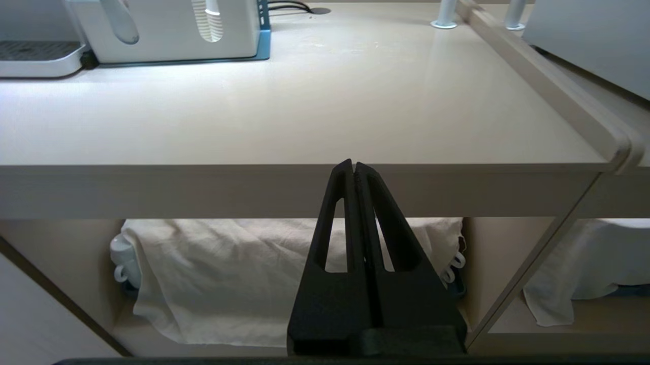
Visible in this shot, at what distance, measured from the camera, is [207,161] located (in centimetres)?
38.7

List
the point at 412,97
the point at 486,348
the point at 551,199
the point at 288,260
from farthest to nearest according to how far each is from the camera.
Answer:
the point at 486,348, the point at 288,260, the point at 412,97, the point at 551,199

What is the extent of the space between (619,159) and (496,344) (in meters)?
0.561

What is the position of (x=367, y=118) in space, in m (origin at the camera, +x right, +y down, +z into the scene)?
(0.058, -0.094, 0.452)

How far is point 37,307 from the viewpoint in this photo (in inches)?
24.64

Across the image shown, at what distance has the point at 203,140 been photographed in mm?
418

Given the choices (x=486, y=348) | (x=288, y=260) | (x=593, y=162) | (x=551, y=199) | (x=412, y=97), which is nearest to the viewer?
(x=593, y=162)

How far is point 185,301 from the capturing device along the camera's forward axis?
0.750 meters

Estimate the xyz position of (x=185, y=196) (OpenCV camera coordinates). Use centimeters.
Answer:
(-17.5, 1.1, 41.7)

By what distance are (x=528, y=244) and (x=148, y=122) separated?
595 mm

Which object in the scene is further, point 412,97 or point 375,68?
point 375,68

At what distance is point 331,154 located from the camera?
0.395 metres

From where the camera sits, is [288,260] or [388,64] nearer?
[388,64]

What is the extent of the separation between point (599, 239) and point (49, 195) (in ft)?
3.086

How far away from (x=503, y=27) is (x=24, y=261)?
0.959 meters

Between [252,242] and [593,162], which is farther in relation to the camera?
[252,242]

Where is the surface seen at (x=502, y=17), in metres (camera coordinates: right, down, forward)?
(0.403, -0.387, 0.752)

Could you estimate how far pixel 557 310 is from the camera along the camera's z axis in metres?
0.741

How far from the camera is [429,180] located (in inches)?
15.73

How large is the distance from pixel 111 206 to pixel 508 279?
64.0 cm

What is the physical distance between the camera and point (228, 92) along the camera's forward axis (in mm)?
510

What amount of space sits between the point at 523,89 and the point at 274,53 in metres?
0.423

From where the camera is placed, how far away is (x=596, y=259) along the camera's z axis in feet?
2.269
